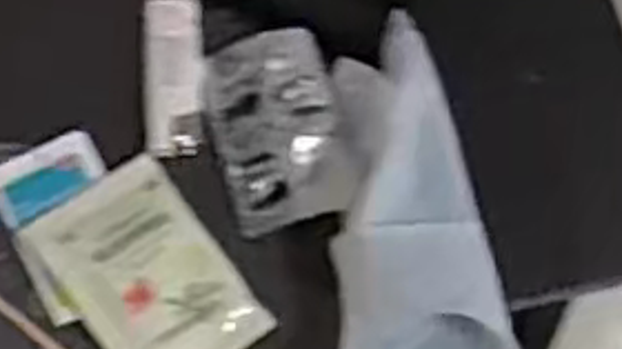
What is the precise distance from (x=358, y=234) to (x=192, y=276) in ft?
0.26

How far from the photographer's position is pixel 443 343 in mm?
522

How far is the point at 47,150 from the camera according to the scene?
58.0 cm

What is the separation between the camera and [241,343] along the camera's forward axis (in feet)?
1.85

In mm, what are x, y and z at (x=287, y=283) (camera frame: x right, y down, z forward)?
(-10, 49, 575)

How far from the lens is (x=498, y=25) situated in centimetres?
60.0

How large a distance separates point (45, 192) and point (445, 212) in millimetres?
178

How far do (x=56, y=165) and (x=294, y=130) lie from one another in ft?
0.36

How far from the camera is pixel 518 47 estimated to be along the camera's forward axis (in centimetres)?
59.5

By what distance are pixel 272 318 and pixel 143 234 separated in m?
0.07

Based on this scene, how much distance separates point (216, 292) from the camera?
56.8cm

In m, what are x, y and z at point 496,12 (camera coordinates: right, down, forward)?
(0.085, -0.074, 0.600)

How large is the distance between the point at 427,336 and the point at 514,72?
14.1cm

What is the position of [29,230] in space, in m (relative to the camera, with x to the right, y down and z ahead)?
(-0.124, 0.025, 0.564)

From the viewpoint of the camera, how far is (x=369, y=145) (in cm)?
56.0

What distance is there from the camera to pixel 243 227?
1.909 ft

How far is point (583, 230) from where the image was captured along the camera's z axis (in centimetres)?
57.4

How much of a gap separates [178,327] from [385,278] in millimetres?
96
